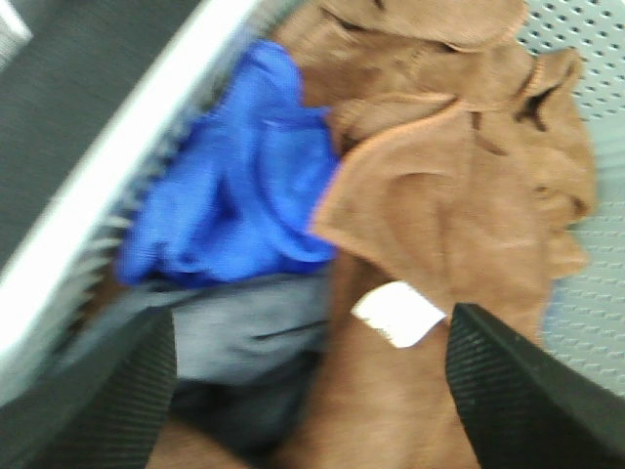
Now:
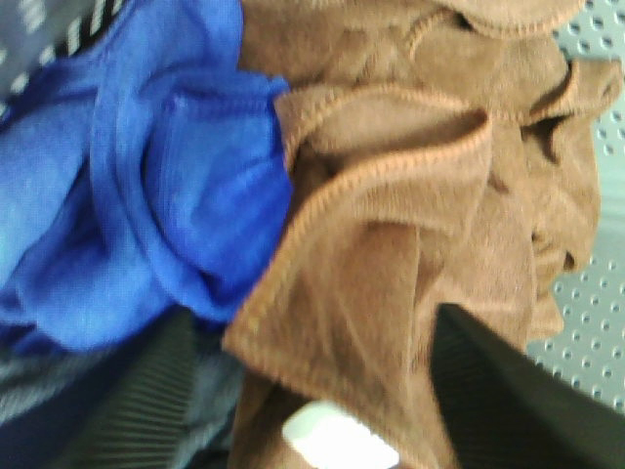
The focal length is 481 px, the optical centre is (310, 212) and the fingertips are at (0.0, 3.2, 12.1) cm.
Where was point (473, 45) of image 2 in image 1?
[461, 61]
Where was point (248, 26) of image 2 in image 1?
[303, 81]
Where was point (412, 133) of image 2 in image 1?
[412, 117]
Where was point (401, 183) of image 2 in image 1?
[409, 145]
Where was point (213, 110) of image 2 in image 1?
[288, 126]
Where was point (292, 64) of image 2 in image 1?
[333, 98]
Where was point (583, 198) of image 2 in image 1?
[576, 153]
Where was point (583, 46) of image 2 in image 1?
[546, 44]
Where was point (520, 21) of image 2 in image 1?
[483, 37]
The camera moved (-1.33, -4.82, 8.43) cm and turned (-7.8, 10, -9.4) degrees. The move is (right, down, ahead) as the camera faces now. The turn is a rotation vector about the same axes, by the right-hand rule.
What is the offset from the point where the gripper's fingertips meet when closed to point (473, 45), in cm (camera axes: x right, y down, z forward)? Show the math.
Match in image 1: (461, 61)
Lens distortion: small
With the camera's turn undone = (461, 61) rotated by (7.8, -10, 9.4) degrees = (406, 15)
Shift in x = 406 - 473 = -67 px
Pixels from centre = 406 - 310 = 96 px
Depth = (focal length × move right - pixels from centre × move ahead) / shift = (481 × (-1.33) - 96 × 8.43) / (-67) = (-639.73 - 809.28) / (-67) = -1449.01 / (-67) = 21.6 cm
Right of the camera ≈ 7.2 cm
Down from the camera ≈ -7.4 cm
From the fingertips = (right, down, depth) - fingertips = (7.2, -7.4, 21.6) - (0.0, 3.2, 12.1) = (7.2, -10.6, 9.5) cm
Between the fingers? no
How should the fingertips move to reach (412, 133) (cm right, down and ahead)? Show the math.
Match in image 1: (412, 117)
Lens distortion: small
With the camera's turn undone = (412, 117) rotated by (7.8, -10, 9.4) degrees = (348, 62)
Shift in y = 62 - 133 = -71 px
Pixels from centre = 62 - 212 = -150 px
Depth = (focal length × move down - pixels from centre × move ahead) / shift = (481 × (-4.82) - (-150) × 8.43) / (-71) = (-2318.42 - (-1264.5)) / (-71) = -1053.92 / (-71) = 14.8 cm
Right of the camera = (x - centre x) × depth / focal length = (412 - 310) × 14.8 / 481 = 3.1 cm
Down from the camera = (y - centre y) × depth / focal length = (133 - 212) × 14.8 / 481 = -2.4 cm
From the fingertips = (right, down, depth) - fingertips = (3.1, -2.4, 14.8) - (0.0, 3.2, 12.1) = (3.1, -5.6, 2.7) cm
Between the fingers? no
